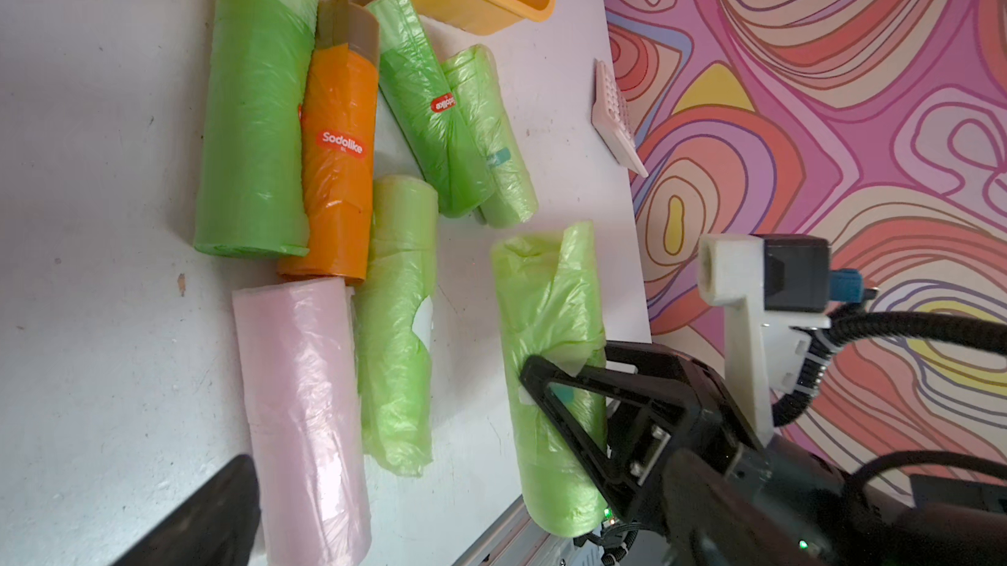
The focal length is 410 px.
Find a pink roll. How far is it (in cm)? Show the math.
Location: (290, 318)
Opposite edges: (251, 442), (359, 429)
Size in pixels = sqrt((359 - 251)^2 + (442 - 429)^2) = 109 px
Real size: about 4.8 cm
Depth = focal length * real size / size in pixels = 410 * 4.8 / 109 = 18.1 cm
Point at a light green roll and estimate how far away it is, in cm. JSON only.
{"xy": [469, 71], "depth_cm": 30.6}
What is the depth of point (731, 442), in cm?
18.2
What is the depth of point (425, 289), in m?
0.241
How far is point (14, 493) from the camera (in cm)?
14.6
